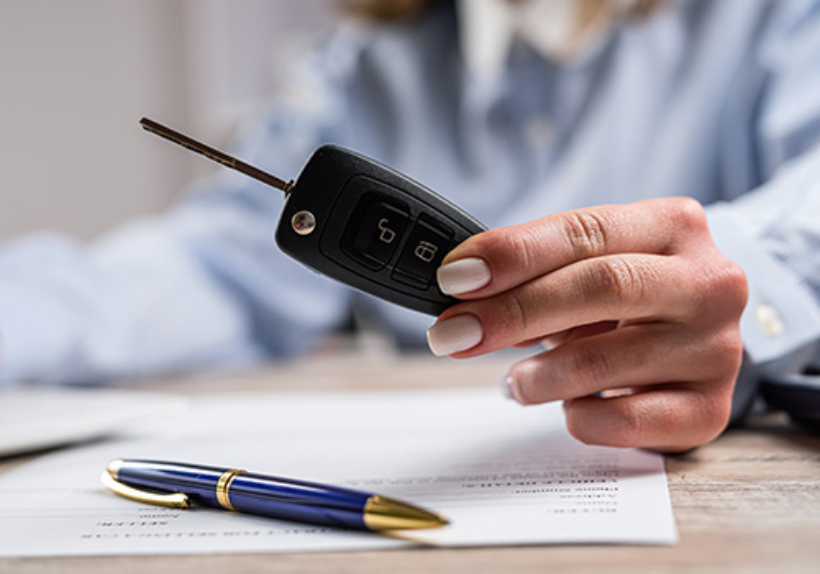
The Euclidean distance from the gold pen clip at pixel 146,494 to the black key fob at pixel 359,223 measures 124 millimetres.
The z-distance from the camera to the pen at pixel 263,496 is 389 millimetres.
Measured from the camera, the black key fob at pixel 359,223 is 418 millimetres away.
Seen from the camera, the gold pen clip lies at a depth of 422 millimetres.
